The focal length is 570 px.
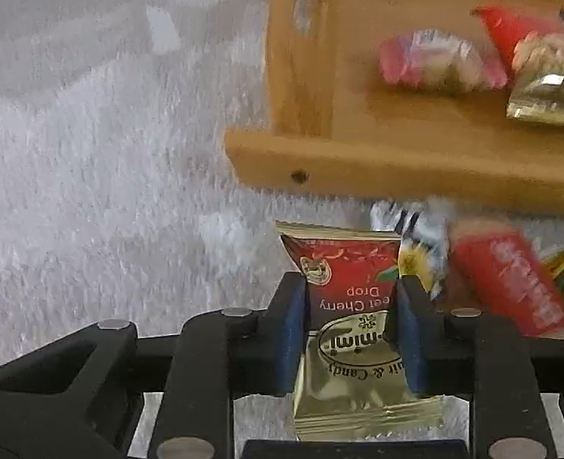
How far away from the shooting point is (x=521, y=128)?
0.889 feet

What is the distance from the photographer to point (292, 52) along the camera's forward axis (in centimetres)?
25.9

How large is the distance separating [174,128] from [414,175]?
12.0cm

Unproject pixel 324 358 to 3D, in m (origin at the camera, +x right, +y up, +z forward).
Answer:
(0.011, -0.034, 0.147)

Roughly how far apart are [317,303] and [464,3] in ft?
1.006

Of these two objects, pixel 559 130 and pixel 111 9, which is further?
pixel 111 9

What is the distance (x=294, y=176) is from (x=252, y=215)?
0.079ft

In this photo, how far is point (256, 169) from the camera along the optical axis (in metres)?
0.231

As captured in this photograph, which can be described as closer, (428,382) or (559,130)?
(428,382)

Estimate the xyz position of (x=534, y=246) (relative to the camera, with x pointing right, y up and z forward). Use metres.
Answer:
(0.108, -0.009, 0.228)

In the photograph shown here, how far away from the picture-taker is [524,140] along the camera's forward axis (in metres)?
0.265

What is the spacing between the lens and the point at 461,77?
0.272 m

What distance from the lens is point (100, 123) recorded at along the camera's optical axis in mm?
275

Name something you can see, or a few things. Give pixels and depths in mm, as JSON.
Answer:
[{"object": "red-and-gold cherry drop candy packet", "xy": [359, 340], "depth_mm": 148}]

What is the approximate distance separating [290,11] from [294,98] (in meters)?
0.069

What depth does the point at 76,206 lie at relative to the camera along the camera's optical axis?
24.1cm

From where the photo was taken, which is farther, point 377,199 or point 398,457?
point 377,199

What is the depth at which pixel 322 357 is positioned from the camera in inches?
5.79
